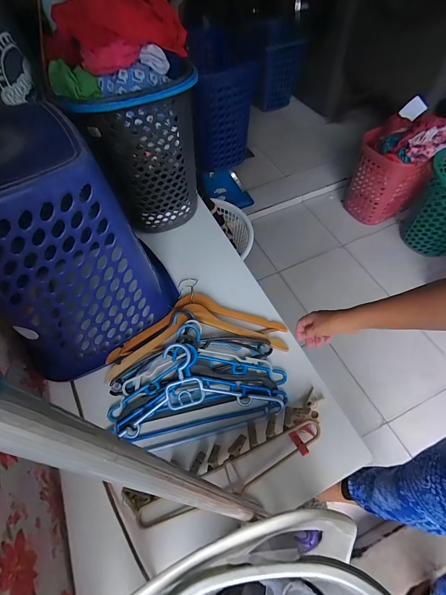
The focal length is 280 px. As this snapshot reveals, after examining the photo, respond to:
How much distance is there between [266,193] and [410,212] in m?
0.815

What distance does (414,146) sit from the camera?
120.0 cm

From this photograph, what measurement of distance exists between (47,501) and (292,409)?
1.617 ft

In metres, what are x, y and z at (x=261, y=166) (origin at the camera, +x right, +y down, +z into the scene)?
(0.241, -0.816, 1.780)

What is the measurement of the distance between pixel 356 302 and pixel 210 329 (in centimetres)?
95.4

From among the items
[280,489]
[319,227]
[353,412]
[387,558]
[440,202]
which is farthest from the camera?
[319,227]

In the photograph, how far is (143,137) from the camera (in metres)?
0.671

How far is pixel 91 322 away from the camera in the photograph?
614 millimetres

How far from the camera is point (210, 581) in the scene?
0.931 feet

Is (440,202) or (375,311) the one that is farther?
(440,202)

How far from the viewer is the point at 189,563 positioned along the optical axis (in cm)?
30.3

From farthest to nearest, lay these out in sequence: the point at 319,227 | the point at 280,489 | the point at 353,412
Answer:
the point at 319,227 → the point at 353,412 → the point at 280,489

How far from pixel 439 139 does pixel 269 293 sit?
3.184ft

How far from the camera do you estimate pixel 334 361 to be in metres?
1.184

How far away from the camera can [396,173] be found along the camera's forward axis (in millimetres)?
1280

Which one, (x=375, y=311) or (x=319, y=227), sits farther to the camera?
(x=319, y=227)

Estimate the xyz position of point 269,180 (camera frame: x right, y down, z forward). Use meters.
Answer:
(0.297, -0.746, 1.825)

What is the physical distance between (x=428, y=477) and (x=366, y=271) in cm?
111.4

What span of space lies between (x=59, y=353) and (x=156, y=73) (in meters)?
0.672

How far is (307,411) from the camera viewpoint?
1.894 feet

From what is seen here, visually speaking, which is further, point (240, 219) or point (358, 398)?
point (240, 219)

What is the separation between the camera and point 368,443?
99.3cm

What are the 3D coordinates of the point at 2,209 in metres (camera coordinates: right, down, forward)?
(-0.303, -0.120, 0.395)
